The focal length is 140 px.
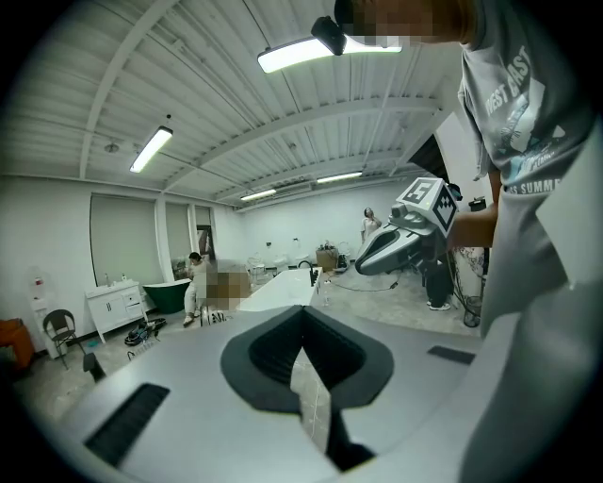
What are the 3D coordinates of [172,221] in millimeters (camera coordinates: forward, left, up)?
(2967, 3314, 432)

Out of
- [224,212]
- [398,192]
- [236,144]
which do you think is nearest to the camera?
[236,144]

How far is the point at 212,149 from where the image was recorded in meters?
2.021

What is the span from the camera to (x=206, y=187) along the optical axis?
3398 millimetres

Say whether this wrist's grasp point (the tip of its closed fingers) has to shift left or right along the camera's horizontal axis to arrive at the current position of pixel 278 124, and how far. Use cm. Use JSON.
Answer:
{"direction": "left", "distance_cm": 32.4}

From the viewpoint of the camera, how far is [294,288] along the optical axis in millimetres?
2355

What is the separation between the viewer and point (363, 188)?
4277mm

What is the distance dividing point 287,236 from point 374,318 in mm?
3845

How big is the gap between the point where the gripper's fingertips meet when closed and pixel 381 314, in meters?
2.054

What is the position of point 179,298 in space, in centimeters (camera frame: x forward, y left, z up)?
(226.2, 246.5, -123.8)

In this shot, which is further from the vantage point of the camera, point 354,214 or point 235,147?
point 354,214

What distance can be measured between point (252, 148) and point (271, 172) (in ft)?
3.677

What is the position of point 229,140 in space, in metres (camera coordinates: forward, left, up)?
(1.915, 1.157, 1.591)

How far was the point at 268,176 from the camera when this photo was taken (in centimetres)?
358.5

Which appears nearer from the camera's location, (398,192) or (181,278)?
(181,278)

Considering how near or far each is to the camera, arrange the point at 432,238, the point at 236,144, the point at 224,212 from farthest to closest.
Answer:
the point at 224,212 → the point at 236,144 → the point at 432,238

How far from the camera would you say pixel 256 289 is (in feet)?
11.024

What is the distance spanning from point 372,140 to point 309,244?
3515 millimetres

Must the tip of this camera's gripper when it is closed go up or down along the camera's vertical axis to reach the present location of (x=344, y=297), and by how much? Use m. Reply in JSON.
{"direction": "down", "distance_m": 0.981}

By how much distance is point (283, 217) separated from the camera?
4964 mm

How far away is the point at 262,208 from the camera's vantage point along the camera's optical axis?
5125mm

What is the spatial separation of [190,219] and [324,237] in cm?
413.1

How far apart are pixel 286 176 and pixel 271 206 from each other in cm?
177.2

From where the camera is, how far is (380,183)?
13.568ft

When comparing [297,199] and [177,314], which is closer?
[177,314]

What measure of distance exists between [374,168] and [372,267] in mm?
4505

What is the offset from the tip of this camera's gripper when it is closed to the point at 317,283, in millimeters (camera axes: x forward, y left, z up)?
(1721, -221, -551)
